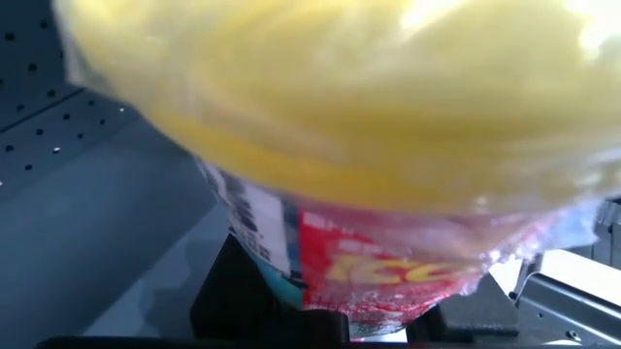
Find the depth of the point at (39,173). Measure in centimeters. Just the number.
27.3
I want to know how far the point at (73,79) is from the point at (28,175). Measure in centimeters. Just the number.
9.2
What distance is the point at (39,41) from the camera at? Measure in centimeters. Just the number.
24.6
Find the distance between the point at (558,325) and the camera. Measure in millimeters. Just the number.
365
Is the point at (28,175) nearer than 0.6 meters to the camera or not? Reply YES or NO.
YES
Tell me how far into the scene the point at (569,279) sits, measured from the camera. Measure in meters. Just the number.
0.367
